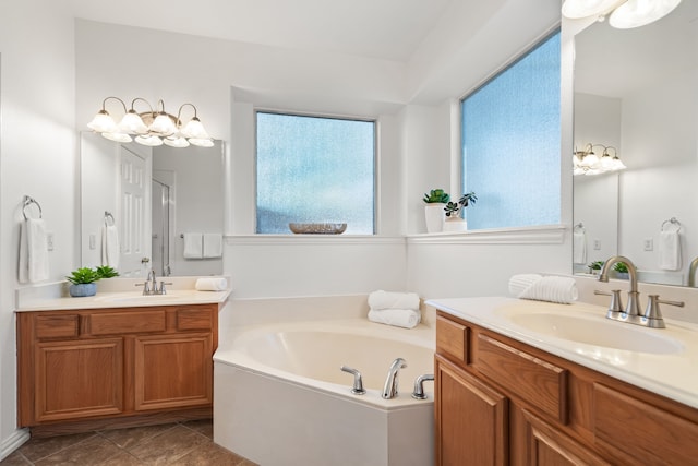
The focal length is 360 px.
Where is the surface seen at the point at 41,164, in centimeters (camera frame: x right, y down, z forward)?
(-184, -41, 216)

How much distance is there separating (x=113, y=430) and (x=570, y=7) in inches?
124

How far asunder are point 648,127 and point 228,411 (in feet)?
7.41

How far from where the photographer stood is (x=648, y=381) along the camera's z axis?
2.19 ft

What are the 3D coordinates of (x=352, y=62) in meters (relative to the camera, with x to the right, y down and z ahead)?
(0.03, -1.39, 2.95)

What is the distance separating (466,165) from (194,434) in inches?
104

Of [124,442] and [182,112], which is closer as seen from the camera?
[124,442]

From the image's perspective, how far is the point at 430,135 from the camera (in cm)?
310

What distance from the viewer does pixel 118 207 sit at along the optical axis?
257 centimetres

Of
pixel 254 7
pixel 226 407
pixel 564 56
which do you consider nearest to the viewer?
pixel 564 56

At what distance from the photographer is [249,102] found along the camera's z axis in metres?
3.00

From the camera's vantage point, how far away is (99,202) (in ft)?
8.36

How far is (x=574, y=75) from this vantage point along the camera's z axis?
1599 millimetres

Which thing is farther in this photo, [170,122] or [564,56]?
[170,122]

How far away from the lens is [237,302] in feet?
9.15

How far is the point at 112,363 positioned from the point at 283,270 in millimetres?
1251

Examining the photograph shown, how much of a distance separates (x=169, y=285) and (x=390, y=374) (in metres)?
1.84

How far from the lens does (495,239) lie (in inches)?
80.5

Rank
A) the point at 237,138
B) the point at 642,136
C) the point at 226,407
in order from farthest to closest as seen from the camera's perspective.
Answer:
the point at 237,138, the point at 226,407, the point at 642,136

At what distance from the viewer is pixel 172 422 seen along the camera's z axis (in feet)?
7.30

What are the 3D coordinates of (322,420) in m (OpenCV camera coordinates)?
(-0.12, 0.85, 1.64)

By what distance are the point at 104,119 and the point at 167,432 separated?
2034 millimetres

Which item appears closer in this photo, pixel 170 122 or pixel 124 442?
pixel 124 442
